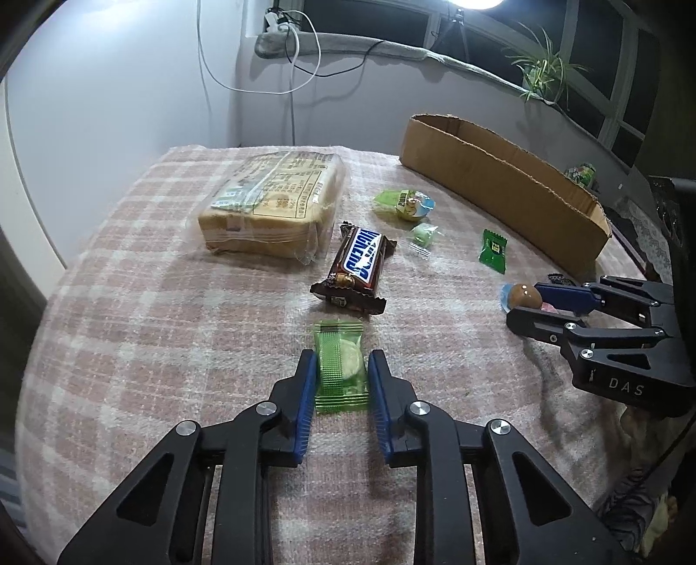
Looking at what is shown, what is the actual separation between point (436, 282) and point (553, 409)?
0.116 m

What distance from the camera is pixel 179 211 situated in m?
0.191

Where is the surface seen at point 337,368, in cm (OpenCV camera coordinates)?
(-0.3, 3.5, 11.5)

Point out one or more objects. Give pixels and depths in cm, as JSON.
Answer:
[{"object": "light green wrapped snack", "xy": [340, 357], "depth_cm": 11.9}, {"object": "bread pack", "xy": [274, 208], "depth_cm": 15.2}]

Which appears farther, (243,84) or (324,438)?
(243,84)

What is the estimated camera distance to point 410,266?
176 mm

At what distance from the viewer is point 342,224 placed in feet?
0.617

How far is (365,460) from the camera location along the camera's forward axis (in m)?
0.094

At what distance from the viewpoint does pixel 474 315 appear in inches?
6.04

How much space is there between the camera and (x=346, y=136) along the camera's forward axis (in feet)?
2.092

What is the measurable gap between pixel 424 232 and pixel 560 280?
0.147 m

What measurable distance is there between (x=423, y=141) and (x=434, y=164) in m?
0.029

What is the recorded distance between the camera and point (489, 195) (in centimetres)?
23.3

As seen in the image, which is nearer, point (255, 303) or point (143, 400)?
point (143, 400)

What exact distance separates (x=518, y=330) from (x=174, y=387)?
0.197 metres

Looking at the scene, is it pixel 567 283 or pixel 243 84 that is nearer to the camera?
pixel 567 283

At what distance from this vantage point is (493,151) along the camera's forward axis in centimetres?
32.4

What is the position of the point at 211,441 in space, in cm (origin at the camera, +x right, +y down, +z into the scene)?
(-3.9, 4.5, 6.3)
